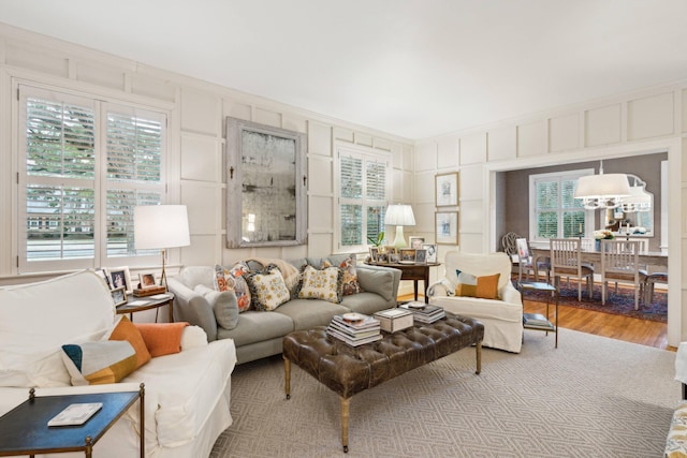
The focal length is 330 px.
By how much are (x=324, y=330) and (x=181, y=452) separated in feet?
3.78

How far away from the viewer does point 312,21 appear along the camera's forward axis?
2.40m

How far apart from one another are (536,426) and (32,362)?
2.67 m

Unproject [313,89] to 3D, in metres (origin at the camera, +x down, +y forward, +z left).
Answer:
(-1.50, 3.56, 0.32)

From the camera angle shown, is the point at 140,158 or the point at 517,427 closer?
the point at 517,427

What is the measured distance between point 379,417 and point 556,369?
1.72 metres

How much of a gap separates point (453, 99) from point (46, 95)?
151 inches

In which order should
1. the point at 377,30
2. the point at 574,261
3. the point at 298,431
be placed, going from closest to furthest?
the point at 298,431, the point at 377,30, the point at 574,261

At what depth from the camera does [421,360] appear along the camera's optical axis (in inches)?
85.3

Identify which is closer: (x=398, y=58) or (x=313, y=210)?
(x=398, y=58)

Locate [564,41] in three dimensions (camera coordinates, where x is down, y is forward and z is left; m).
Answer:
(-1.48, 2.62, -1.74)

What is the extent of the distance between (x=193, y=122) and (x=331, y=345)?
2626mm

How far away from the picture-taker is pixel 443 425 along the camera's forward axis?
80.1 inches

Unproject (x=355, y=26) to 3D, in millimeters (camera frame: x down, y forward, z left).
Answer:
(-1486, 2432, -90)

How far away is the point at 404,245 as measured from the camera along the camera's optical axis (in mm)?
4867

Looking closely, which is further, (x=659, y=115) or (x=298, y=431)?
(x=659, y=115)

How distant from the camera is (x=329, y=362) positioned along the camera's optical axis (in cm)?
192

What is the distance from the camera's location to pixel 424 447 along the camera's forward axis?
6.01 feet

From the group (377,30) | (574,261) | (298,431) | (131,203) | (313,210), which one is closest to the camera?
(298,431)

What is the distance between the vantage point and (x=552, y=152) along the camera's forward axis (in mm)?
4145

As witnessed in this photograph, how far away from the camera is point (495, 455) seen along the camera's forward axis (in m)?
1.77

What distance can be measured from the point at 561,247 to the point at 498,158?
210 centimetres

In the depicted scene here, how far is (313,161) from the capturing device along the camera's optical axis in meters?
4.33
